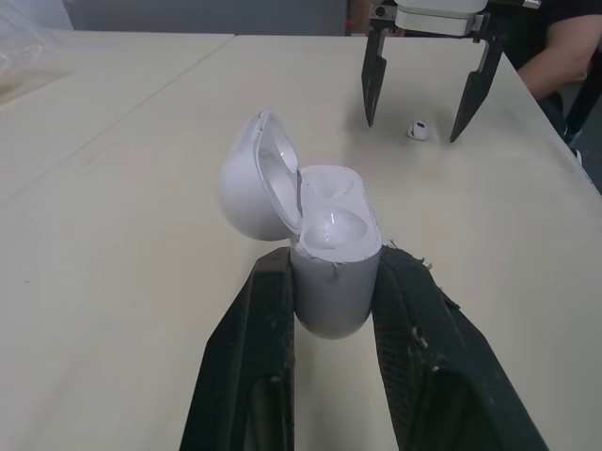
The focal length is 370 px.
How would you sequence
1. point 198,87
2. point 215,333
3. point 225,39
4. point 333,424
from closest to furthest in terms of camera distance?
point 215,333 → point 333,424 → point 198,87 → point 225,39

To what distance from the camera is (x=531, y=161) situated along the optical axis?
0.893 feet

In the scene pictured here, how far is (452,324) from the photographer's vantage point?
64 millimetres

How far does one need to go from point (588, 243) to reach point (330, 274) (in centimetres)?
20.2

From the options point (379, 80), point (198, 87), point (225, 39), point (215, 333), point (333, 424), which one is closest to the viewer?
point (215, 333)

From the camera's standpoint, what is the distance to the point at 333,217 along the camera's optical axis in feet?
0.28

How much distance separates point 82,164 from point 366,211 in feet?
0.91

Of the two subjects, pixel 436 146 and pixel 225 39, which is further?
pixel 225 39

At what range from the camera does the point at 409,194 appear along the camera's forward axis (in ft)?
0.80

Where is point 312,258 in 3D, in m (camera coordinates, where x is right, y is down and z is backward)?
(0.002, 0.007, -0.077)

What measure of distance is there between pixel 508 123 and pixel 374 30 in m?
0.15

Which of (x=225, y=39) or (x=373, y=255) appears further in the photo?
(x=225, y=39)

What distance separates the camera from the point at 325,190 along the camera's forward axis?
0.10 m

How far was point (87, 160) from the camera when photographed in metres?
0.29

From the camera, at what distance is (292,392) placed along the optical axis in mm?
63

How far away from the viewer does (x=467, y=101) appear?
26.0 centimetres

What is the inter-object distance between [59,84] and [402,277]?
0.51 metres

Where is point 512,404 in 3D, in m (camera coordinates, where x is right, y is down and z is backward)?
(0.033, 0.028, -0.057)

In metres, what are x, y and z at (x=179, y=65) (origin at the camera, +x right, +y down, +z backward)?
(-0.157, -0.206, -0.470)

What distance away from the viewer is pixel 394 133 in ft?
1.00

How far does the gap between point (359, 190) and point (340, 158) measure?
0.19 meters

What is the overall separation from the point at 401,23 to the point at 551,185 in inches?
5.89

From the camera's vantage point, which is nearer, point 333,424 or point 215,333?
point 215,333
